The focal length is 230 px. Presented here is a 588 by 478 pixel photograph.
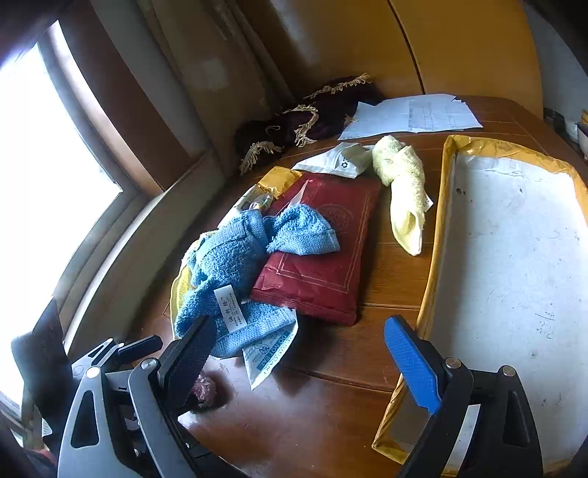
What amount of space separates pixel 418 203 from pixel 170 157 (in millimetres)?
458

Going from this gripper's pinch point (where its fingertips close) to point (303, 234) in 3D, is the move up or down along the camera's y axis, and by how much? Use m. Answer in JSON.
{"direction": "up", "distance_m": 0.051}

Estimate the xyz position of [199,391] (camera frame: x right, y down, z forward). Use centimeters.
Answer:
(-9.3, 12.8, 16.7)

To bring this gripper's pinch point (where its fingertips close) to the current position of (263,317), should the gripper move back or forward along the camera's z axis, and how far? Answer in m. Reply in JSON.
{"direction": "forward", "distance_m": 0.039}

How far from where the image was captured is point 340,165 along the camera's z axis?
0.243 meters

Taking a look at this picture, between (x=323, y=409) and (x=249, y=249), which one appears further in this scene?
(x=249, y=249)

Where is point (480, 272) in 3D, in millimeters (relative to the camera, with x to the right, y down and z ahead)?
(147, 16, 140)

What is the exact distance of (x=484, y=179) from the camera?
0.602 feet

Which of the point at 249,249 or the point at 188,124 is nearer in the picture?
the point at 249,249

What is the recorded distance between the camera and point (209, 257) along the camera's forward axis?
18.5cm

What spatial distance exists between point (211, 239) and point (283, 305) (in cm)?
8.9

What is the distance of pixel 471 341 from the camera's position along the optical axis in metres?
0.115

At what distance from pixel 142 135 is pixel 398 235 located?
1.568 ft

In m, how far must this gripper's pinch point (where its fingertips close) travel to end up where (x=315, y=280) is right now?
0.050

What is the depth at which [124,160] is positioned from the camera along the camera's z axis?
0.345 meters

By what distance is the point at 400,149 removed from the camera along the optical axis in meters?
0.226

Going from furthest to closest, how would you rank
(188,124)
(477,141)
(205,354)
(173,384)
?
(188,124), (477,141), (205,354), (173,384)

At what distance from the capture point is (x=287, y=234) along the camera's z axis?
0.189 metres

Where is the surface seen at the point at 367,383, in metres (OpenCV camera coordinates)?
(0.047, 0.090, 0.133)

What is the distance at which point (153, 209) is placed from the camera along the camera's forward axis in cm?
35.0

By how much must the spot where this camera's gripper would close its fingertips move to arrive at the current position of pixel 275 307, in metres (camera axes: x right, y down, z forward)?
(-0.020, 0.006, 0.043)

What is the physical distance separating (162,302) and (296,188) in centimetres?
27.1

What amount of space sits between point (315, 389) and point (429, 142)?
36.8 centimetres

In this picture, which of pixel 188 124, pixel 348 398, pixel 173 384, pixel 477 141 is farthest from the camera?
pixel 188 124

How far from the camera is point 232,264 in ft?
0.595

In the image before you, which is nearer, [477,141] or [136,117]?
[477,141]
